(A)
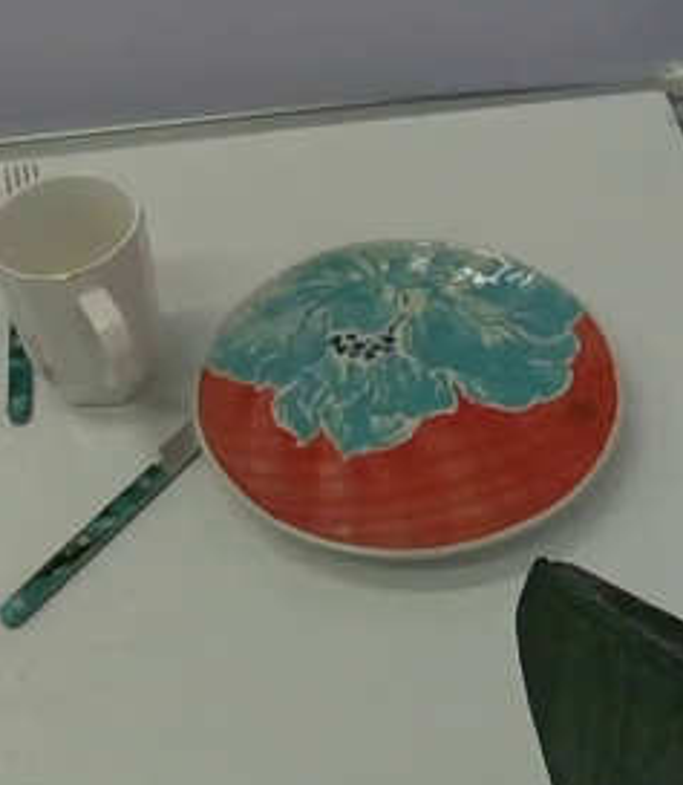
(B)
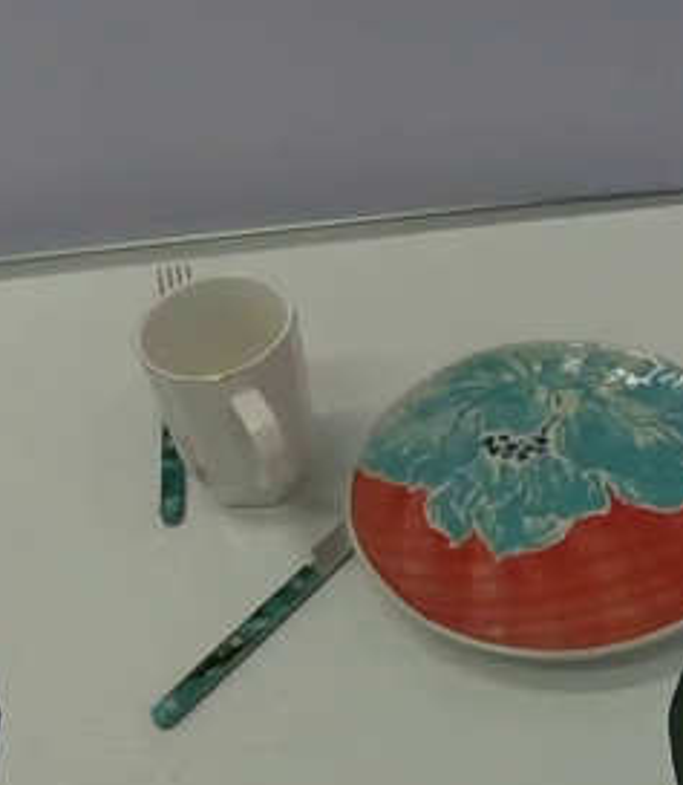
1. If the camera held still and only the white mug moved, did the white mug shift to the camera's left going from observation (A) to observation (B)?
No
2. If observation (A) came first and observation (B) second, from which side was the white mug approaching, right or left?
Left
